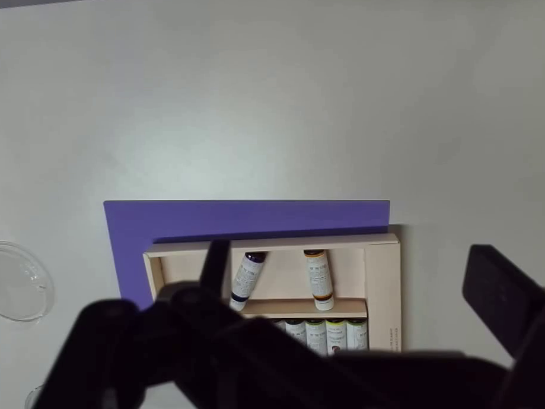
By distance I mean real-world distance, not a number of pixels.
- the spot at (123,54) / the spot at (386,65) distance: 0.268 m
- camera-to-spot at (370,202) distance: 0.474 m
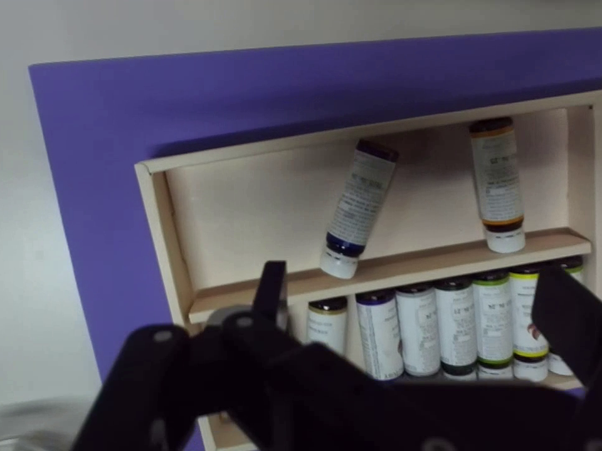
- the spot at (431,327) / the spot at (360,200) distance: 0.091 m
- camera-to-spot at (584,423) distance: 0.072 m
